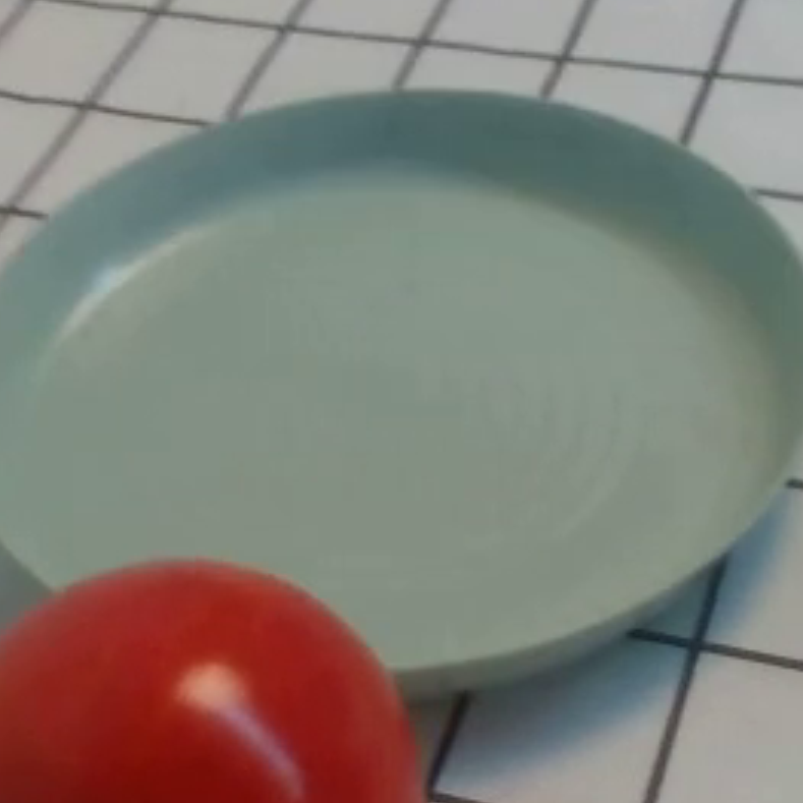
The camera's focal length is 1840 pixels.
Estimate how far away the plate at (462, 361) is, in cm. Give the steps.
Actual size ≈ 17.8 cm
Opposite edges: (13, 258), (777, 485)
Apparent size = sqrt((777 - 13)^2 + (485 - 258)^2) = 797 px
Depth = focal length * actual size / apparent size = 1840 * 17.8 / 797 = 41.1 cm
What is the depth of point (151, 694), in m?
0.249
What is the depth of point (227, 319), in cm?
41.1
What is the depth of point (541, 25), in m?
0.478
